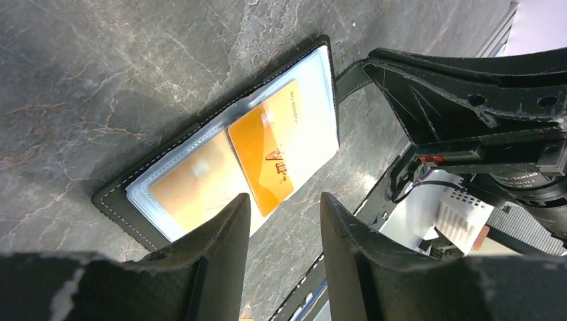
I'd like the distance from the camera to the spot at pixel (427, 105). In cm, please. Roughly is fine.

Around 21 cm.

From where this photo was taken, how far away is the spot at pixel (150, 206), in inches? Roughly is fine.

Maybe 5 in.

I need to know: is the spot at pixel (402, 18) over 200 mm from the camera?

Yep.

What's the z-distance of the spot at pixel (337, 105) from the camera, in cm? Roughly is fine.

Looks like 23 cm.

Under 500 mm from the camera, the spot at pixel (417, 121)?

Yep.

